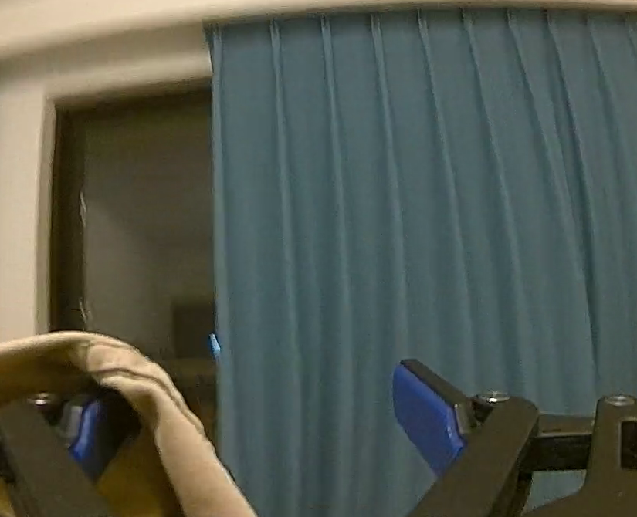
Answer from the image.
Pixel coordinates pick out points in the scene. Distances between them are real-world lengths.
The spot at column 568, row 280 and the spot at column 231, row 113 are 1.18 m apart.
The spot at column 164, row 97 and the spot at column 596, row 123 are 1.57 m apart.
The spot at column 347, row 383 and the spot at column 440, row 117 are 0.88 m apart.
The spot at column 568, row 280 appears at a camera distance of 1.63 m.
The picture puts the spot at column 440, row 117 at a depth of 1.77 m.
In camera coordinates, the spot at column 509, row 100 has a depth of 1.77 m.
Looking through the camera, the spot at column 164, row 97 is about 2.05 m away.
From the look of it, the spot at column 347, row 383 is 1.64 m from the camera.
